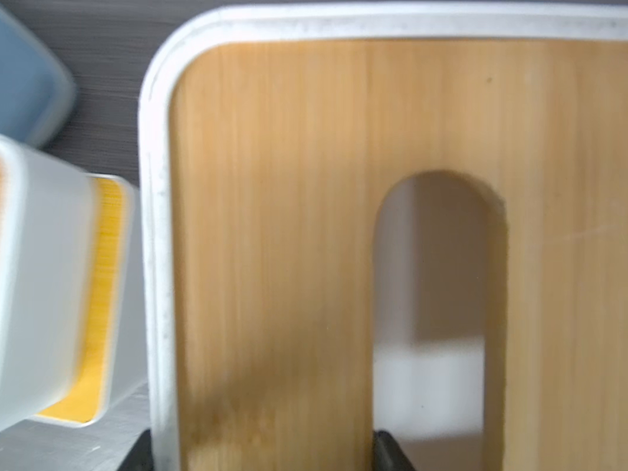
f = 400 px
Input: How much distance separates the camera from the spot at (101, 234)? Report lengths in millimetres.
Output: 207 millimetres.
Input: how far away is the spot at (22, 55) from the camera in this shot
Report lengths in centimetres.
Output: 27.5 centimetres.
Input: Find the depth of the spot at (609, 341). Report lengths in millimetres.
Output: 89 millimetres.
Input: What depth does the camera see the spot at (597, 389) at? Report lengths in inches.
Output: 3.5 inches.
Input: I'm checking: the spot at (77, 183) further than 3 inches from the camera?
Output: Yes.
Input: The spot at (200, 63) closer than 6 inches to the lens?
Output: Yes.
